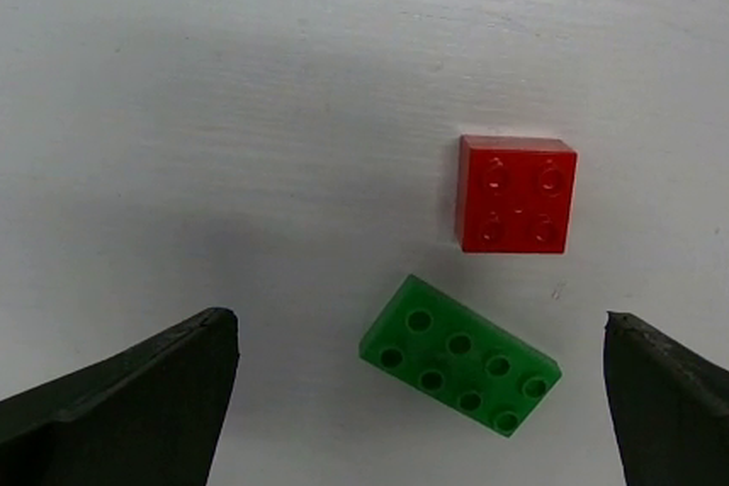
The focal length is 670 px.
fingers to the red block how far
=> approx 0.063 m
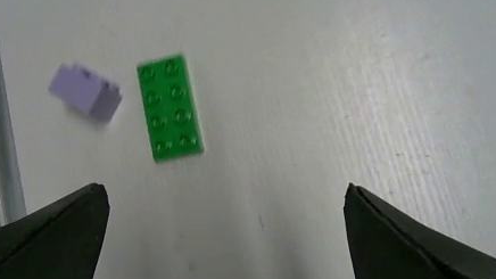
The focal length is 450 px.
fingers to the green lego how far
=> approx 0.148 m
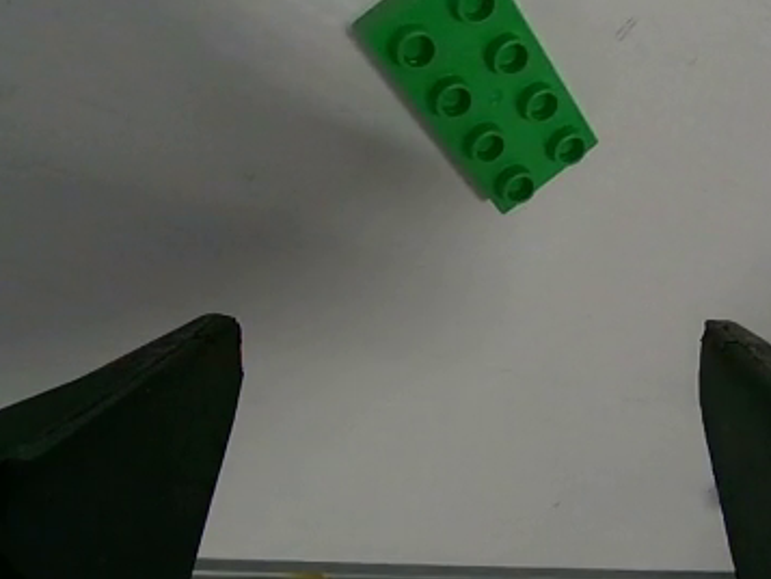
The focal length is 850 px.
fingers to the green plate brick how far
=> approx 0.072 m
